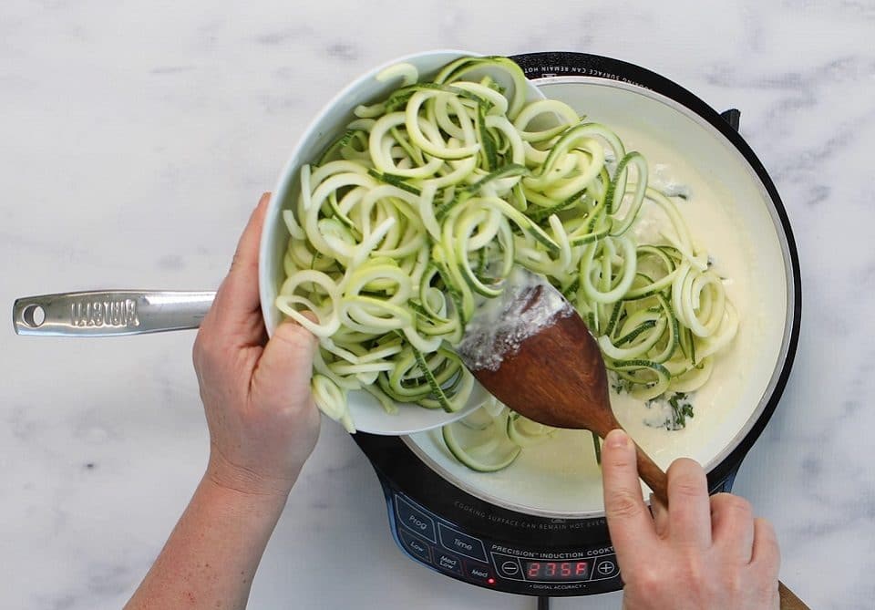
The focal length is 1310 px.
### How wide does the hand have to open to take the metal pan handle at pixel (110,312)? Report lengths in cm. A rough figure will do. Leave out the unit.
3

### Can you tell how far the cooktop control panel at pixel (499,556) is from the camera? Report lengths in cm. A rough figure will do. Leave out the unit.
91

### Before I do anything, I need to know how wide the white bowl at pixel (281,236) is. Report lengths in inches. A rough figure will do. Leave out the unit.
8

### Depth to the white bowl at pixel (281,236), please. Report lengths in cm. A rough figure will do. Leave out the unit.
79

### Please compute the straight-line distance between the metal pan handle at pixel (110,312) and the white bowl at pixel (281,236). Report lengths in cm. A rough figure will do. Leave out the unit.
14

